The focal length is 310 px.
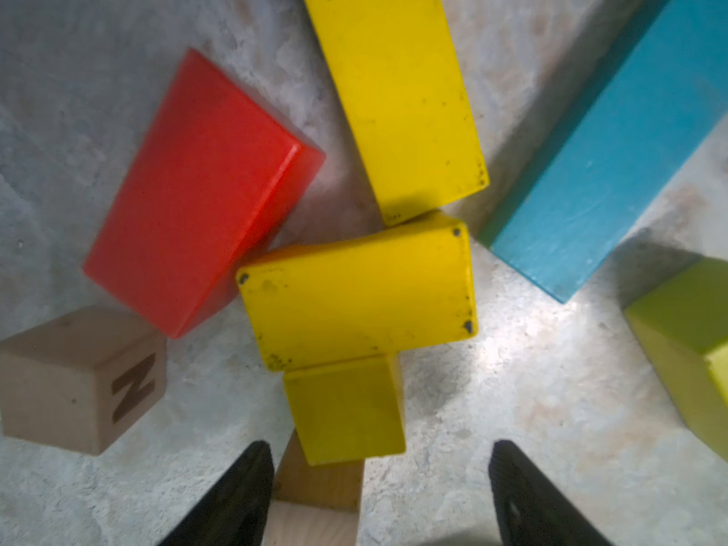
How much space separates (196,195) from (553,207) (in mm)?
89

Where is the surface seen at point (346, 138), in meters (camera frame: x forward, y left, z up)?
(0.094, 0.005, 0.038)

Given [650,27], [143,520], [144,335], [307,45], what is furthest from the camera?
[143,520]

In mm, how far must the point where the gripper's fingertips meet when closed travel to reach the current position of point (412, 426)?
28

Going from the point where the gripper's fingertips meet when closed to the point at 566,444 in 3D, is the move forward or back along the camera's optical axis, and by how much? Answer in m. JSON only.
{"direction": "forward", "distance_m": 0.019}

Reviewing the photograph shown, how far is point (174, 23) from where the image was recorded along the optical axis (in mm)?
91

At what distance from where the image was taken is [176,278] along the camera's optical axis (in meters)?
0.08

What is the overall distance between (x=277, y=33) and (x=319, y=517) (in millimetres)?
136

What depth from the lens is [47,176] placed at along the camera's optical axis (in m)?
0.11

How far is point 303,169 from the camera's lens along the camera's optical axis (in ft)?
0.27

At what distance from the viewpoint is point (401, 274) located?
74mm

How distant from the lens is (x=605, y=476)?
0.12 m

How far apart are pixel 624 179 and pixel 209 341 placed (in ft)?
0.46

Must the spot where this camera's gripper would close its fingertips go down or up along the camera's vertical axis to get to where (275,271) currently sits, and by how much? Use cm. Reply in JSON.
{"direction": "up", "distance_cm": 5.1}

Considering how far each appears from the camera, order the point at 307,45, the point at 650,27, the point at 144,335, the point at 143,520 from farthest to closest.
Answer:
the point at 143,520 > the point at 144,335 > the point at 307,45 > the point at 650,27

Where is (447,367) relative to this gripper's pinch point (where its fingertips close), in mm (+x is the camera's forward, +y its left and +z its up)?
(16, -25, 19)

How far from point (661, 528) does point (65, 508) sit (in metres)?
0.26

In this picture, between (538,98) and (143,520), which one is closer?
(538,98)

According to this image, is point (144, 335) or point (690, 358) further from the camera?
point (144, 335)

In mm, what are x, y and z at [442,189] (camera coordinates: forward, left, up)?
(81, -21, 21)

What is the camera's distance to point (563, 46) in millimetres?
82

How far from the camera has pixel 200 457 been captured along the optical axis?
0.13 m

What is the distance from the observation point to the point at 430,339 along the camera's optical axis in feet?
0.26

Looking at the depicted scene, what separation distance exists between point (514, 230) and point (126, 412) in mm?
133

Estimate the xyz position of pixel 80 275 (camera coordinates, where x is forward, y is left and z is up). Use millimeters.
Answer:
(115, 101, -1)

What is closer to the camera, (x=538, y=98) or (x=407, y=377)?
(x=538, y=98)

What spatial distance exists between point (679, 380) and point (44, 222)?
0.702 feet
